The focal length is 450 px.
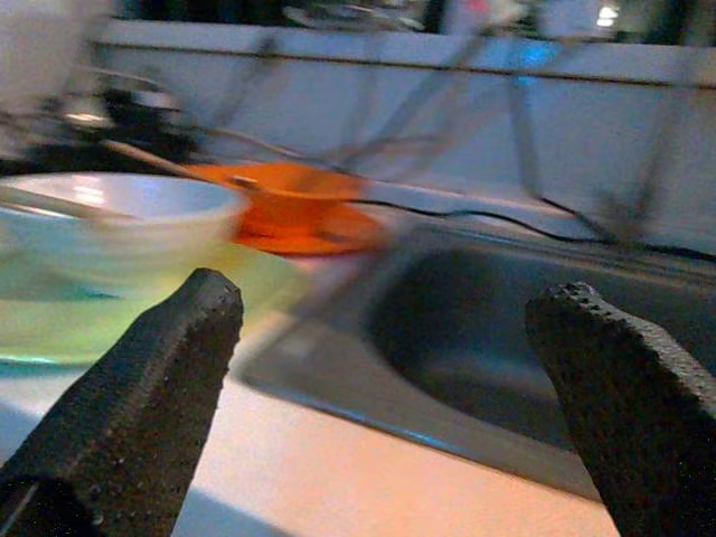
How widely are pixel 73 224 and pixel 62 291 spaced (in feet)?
0.24

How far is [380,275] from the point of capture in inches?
15.86

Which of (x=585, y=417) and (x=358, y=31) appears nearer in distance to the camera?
(x=585, y=417)

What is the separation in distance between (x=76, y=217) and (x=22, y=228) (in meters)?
0.03

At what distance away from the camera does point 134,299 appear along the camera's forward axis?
29.0cm

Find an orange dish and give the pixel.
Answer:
[298,213]

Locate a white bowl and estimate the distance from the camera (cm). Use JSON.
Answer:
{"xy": [123, 225], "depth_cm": 24.2}

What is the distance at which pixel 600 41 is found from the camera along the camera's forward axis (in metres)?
0.48

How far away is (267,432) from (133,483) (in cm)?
15.1

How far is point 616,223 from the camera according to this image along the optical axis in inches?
19.94

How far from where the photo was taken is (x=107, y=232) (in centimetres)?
24.3

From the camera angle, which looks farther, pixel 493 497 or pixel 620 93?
pixel 620 93

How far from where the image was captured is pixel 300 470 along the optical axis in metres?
0.18

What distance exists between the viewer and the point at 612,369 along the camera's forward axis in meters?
0.07

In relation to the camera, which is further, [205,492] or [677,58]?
[677,58]

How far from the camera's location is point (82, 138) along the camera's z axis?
644 mm

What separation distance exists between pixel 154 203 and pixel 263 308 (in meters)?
0.15

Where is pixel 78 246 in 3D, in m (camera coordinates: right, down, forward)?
(-0.156, -0.010, 0.248)

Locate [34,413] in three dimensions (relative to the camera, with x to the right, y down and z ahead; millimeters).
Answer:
(-144, 66, 198)
